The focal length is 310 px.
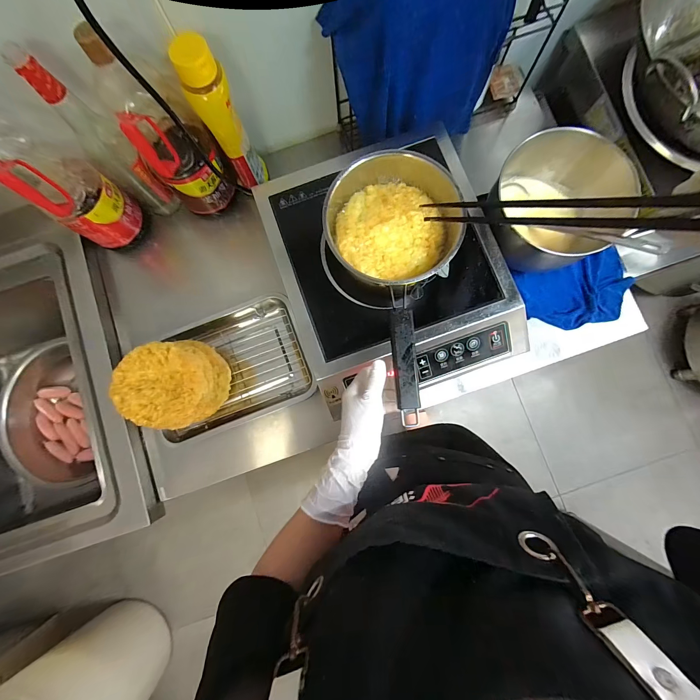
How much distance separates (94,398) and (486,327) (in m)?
0.71

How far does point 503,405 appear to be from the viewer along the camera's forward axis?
131.2 cm

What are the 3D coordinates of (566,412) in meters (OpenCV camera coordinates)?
(0.897, 0.257, 1.276)

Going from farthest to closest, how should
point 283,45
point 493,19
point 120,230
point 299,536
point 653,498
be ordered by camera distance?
1. point 653,498
2. point 120,230
3. point 283,45
4. point 493,19
5. point 299,536

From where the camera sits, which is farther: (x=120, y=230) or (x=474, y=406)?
(x=474, y=406)

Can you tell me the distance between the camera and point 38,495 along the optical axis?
860mm

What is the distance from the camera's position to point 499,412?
4.312 feet

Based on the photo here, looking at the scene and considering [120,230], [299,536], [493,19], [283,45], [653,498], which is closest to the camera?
[299,536]

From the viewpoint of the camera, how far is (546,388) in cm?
128.9

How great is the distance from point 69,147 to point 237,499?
1.35 metres

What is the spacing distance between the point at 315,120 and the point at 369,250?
384mm

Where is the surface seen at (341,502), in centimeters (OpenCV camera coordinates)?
(-0.9, 17.0, 34.3)

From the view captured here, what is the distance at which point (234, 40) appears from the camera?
476 millimetres

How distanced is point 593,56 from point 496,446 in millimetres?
1212

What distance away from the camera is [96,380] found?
22.68 inches

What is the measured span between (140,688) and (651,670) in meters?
1.59

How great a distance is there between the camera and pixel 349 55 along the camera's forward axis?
1.494ft

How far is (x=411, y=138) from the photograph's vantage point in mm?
579

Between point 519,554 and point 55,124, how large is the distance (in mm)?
829

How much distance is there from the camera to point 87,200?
0.52 meters

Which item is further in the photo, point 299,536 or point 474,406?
point 474,406

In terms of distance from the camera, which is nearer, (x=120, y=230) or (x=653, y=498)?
(x=120, y=230)

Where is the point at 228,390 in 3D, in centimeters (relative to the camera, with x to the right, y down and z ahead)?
(-22.6, 7.5, 57.4)
